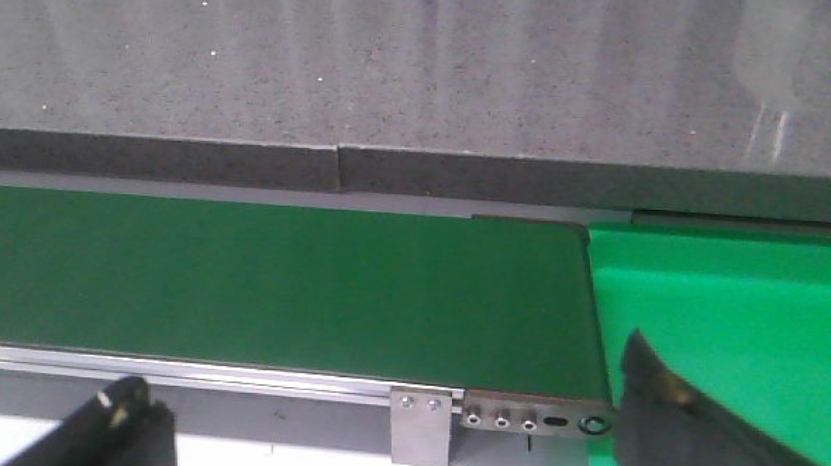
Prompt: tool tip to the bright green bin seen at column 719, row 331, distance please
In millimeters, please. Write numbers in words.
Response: four hundred forty-seven millimetres

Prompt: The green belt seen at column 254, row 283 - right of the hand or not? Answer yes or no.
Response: no

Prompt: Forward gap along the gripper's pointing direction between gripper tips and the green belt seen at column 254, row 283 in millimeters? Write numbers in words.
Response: two hundred ninety-eight millimetres

